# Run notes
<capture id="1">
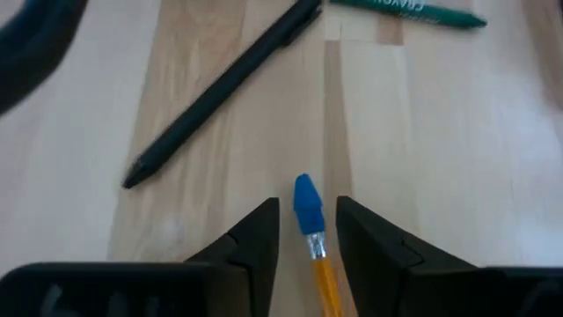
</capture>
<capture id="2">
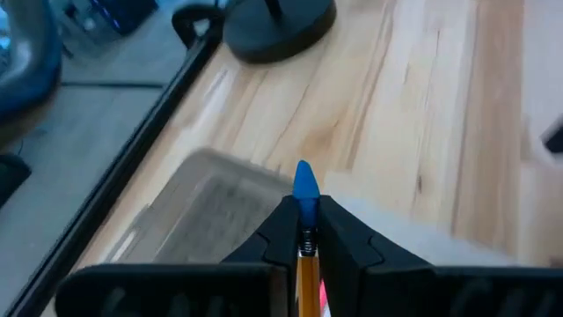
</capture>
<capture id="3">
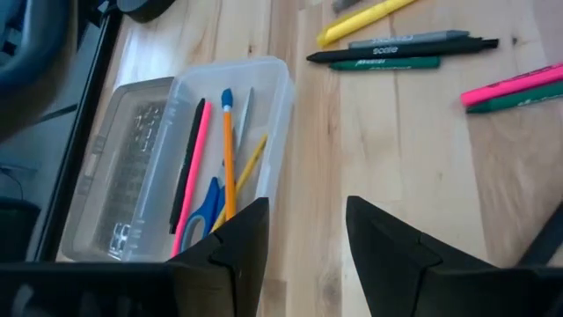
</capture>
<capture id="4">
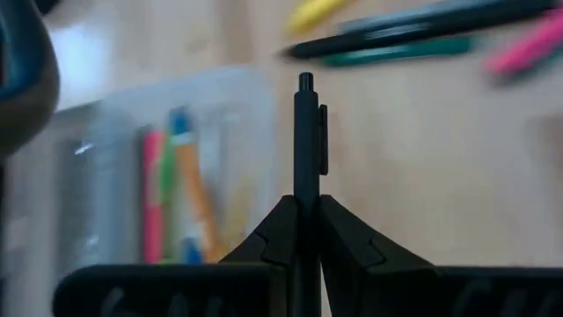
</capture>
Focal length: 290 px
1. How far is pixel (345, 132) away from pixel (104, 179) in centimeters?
It comes to 16.9 cm.
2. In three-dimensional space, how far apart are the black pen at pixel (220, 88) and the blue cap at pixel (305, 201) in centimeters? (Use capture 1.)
Best guess: 6.7 cm.
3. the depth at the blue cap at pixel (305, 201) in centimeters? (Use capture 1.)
It's roughly 11.7 cm from the lens.
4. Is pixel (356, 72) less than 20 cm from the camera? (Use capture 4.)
Yes.
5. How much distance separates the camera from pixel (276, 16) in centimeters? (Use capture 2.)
About 36.5 cm.
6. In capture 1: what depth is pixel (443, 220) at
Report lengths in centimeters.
It's about 12.9 cm away.
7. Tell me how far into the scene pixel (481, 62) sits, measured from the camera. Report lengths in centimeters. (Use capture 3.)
I'd estimate 19.6 cm.
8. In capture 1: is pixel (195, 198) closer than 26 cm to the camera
Yes.
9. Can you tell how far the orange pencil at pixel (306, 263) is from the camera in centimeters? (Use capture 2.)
Looks like 8.9 cm.
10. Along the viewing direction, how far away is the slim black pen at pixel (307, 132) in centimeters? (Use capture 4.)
Somewhere near 10.4 cm.
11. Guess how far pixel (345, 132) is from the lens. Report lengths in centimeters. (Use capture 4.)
I'd say 17.0 cm.
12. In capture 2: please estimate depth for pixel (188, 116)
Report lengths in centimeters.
35.7 cm from the camera.
